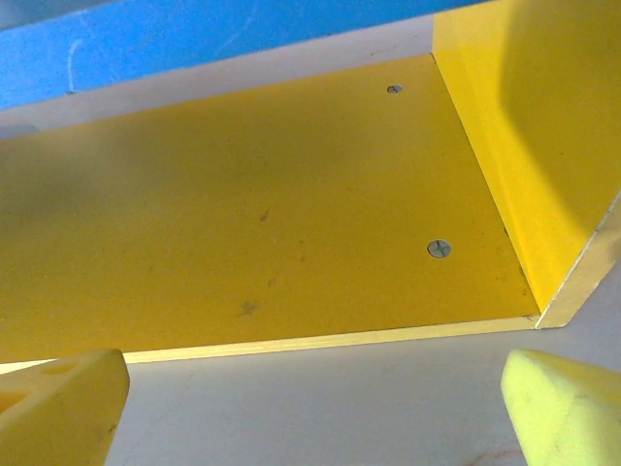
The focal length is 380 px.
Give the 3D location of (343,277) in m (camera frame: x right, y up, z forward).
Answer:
(0.015, -0.020, 0.172)

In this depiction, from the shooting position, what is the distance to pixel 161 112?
0.954 ft

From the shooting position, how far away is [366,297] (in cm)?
16.4

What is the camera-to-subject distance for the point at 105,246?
217 mm

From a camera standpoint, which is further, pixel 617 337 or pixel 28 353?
pixel 28 353

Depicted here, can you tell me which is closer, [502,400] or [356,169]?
[502,400]

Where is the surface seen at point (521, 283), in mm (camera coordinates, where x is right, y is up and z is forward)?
(85, -20, 152)

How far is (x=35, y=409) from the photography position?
65 mm

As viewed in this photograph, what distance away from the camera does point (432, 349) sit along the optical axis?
0.153 meters

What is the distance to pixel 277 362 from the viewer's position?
16.3cm

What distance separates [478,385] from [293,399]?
0.071 metres

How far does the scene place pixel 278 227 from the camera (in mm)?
197

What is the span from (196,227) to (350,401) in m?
0.120

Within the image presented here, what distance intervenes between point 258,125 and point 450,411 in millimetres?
197

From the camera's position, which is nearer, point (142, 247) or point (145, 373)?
point (145, 373)

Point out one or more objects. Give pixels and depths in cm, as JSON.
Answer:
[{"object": "yellow panel", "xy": [244, 215], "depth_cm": 20.7}]

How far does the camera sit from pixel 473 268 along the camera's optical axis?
16.1 centimetres

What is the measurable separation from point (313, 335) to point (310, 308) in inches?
0.49
